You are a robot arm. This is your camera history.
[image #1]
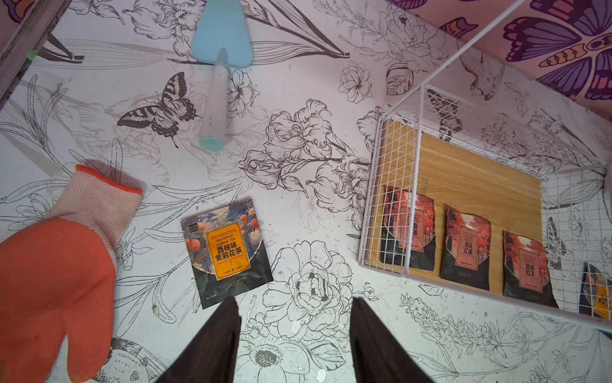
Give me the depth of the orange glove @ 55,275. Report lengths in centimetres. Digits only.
19.6
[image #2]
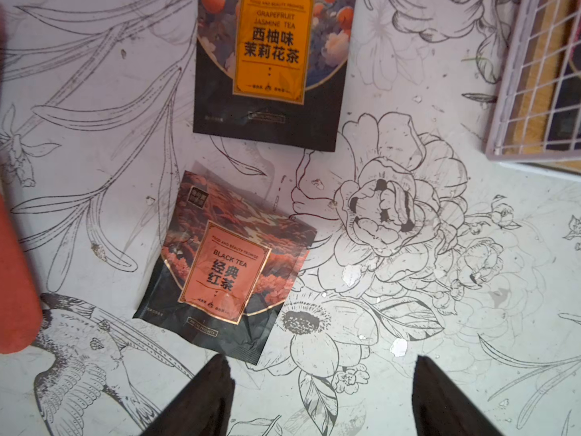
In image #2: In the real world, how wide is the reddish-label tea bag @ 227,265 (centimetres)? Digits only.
7.4
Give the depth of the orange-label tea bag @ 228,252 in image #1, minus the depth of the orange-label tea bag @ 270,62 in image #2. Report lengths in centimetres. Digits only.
9.6
